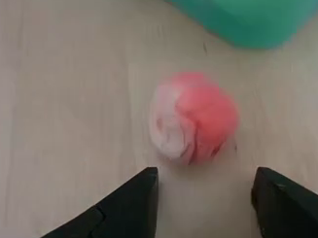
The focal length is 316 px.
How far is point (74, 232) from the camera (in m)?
0.060
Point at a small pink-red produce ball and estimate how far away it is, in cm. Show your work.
Location: (192, 117)
Opposite edges: (151, 117), (236, 117)
Apparent size = 236 - 151 = 85 px
Actual size ~ 2.8 cm
Depth = focal length * actual size / apparent size = 316 * 2.8 / 85 = 10.4 cm
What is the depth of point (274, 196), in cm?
8.5
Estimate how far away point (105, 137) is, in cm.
11.9
